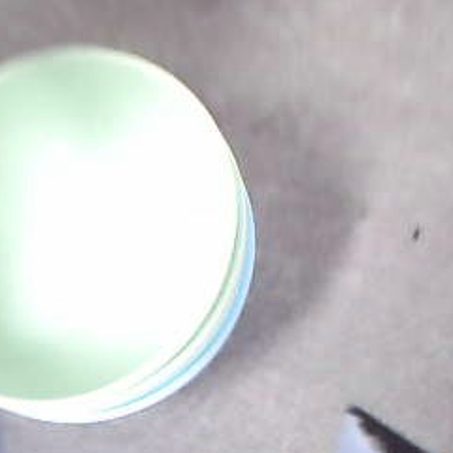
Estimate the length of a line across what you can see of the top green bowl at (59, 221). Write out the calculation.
Real size ≈ 13.2 cm
Edge pixels: (18, 59), (101, 391)
Size in pixels = √((101 − 18)² + (391 − 59)²) = 342 px
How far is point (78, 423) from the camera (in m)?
0.370
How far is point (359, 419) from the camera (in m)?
0.342
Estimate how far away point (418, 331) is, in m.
0.351
